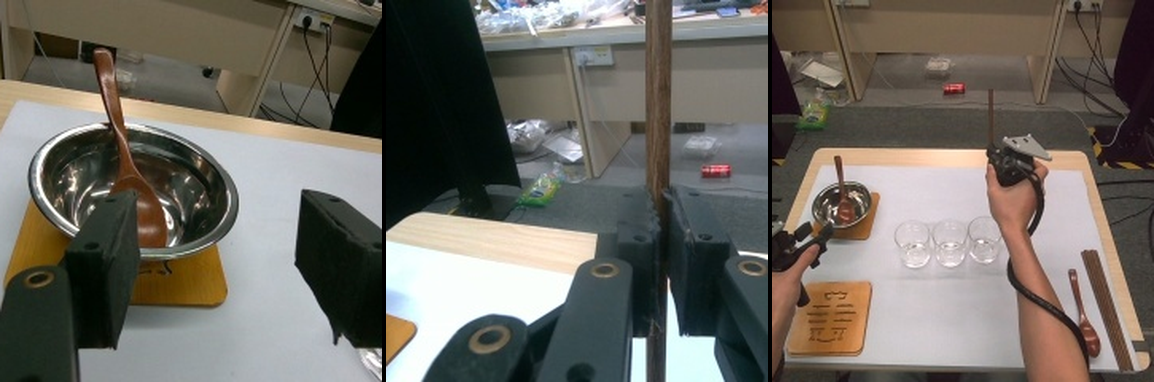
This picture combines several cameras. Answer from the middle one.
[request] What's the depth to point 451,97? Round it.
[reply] approx. 5 feet
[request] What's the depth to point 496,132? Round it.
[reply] approx. 5 feet
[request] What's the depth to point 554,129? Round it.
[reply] approx. 8 feet
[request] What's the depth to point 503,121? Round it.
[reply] approx. 5 feet
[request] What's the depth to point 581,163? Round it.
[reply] approx. 7 feet
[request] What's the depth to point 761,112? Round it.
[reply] approx. 4 feet
